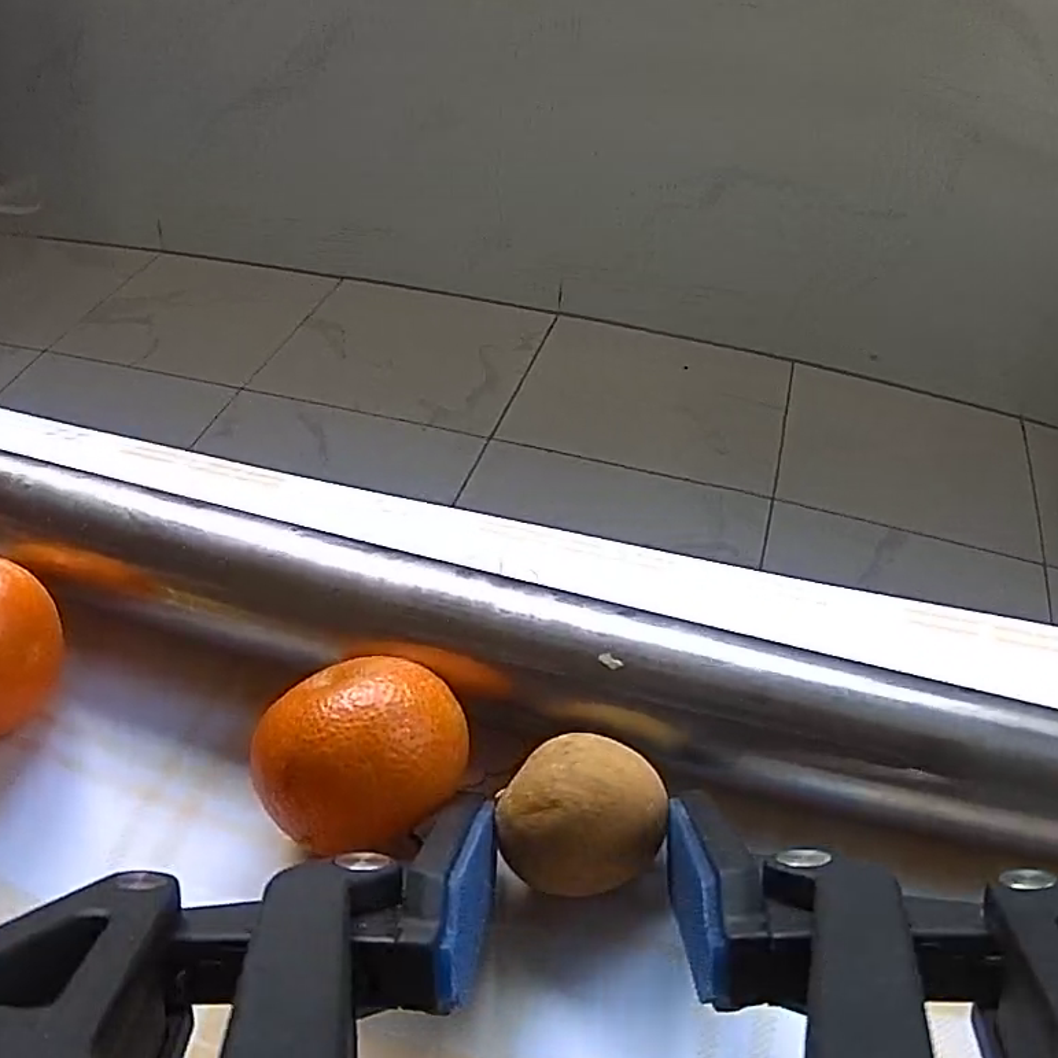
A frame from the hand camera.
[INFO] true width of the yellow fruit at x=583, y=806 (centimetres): 2
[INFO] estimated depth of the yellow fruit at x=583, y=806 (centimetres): 13
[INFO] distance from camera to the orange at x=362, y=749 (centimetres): 15
